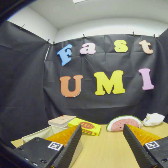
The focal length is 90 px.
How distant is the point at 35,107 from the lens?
38.65 inches

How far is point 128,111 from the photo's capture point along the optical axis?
2.748 ft

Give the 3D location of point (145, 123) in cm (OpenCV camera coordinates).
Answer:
(51.0, 40.4, 52.9)

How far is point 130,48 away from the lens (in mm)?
950

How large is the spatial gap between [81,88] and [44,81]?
0.59m

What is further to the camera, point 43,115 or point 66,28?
point 66,28

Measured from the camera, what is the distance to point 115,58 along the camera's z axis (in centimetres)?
98.2

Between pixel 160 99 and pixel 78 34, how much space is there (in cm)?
175.6

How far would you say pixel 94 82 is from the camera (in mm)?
1029

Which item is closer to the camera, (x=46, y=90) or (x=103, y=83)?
(x=103, y=83)

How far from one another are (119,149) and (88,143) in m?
0.21

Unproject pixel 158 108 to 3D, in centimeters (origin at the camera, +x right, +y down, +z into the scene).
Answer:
(88.8, 35.1, 70.9)

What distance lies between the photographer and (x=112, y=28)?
111.2 cm

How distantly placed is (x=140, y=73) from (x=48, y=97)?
127.8cm

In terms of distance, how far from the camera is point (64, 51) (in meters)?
1.25

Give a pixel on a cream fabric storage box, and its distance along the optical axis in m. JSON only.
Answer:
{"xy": [43, 133], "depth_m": 0.367}

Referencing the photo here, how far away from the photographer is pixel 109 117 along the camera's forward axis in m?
0.89

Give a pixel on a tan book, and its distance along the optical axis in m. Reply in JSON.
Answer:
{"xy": [61, 120], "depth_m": 0.714}

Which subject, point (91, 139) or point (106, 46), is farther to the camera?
point (106, 46)
